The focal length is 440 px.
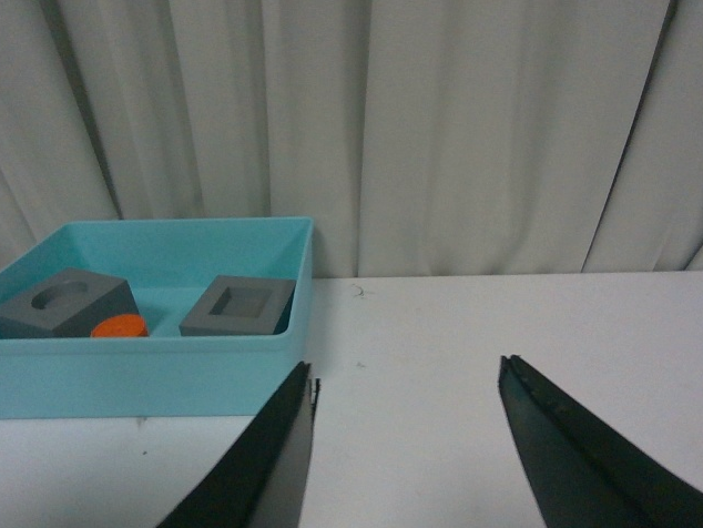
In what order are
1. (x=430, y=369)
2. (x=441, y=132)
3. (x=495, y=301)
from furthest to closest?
(x=495, y=301) > (x=441, y=132) > (x=430, y=369)

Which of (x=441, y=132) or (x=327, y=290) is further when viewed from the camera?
(x=327, y=290)

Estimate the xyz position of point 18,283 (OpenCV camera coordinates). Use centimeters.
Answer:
(-36.2, 2.1, 47.5)

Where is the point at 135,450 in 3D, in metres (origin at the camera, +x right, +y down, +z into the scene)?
(-0.190, 0.165, 0.385)

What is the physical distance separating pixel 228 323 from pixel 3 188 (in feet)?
1.255

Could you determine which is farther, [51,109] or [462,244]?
[462,244]

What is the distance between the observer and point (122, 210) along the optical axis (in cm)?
58.0

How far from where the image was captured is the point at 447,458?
1.239 feet

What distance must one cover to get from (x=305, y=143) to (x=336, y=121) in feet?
0.144

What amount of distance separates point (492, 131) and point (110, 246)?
50.3 cm

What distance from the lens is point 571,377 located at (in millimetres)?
459

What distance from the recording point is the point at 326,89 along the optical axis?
1.595ft

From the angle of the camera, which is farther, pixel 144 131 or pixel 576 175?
pixel 576 175

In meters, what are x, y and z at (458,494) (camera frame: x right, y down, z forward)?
(0.086, 0.185, 0.350)

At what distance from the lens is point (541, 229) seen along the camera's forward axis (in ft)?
1.929

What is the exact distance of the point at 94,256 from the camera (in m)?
0.581

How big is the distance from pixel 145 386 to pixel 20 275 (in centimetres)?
22.1

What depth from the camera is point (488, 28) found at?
46.1 centimetres

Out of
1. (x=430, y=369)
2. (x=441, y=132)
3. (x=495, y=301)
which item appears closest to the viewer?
(x=430, y=369)

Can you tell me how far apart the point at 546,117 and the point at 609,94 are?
0.066 meters

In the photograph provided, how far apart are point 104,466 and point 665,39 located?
0.681 metres

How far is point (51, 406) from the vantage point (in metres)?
0.404

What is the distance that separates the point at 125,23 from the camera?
0.440 meters
